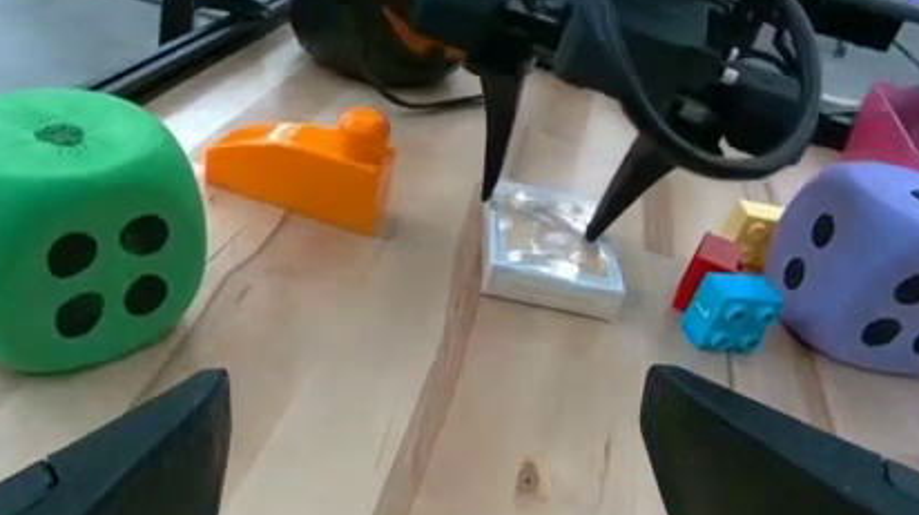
**A tray lid slides in from the camera's right side. Which is hidden first: the purple die located at (900, 259) or the green die located at (52, 175)?
A) the green die
B) the purple die**
B

**If the purple die located at (900, 259) is going to bump into the green die located at (52, 175) by moving sideways, it has to move which way in the picture, right or left?
A) right
B) left**
B

